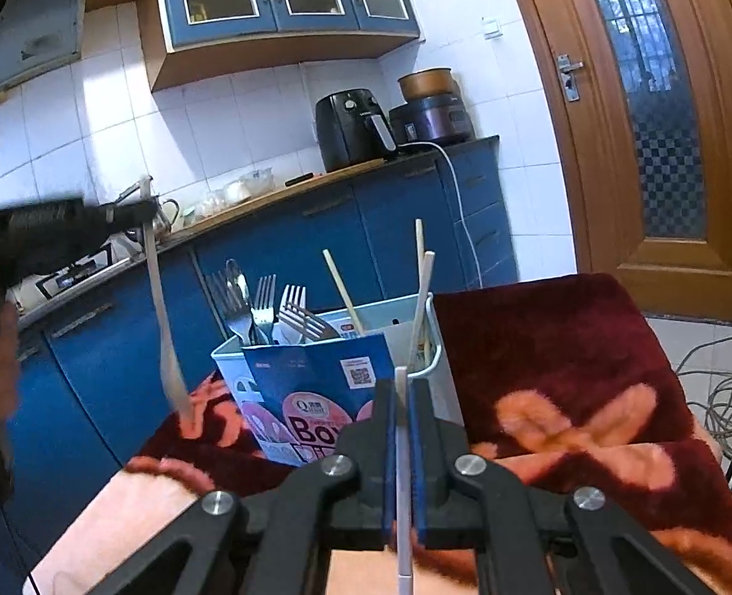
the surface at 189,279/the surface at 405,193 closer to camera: surface at 189,279
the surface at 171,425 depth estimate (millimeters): 447
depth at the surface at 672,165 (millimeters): 958
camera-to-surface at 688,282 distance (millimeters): 1050
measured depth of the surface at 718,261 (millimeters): 936
